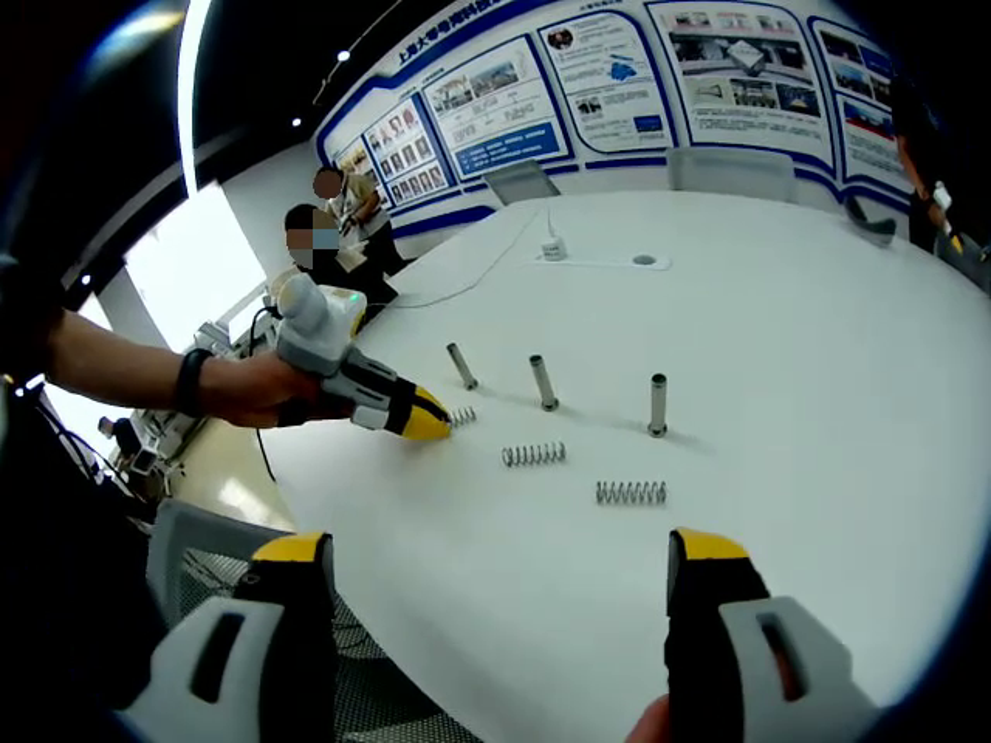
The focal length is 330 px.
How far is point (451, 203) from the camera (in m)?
2.835
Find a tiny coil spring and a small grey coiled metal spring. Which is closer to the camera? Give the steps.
Tiny coil spring: at (552, 452), depth ≈ 26.4 cm
Small grey coiled metal spring: at (462, 417), depth ≈ 33.3 cm
Depths: 26.4 < 33.3
Answer: tiny coil spring
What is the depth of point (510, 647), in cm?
15.6
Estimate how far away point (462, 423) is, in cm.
32.6
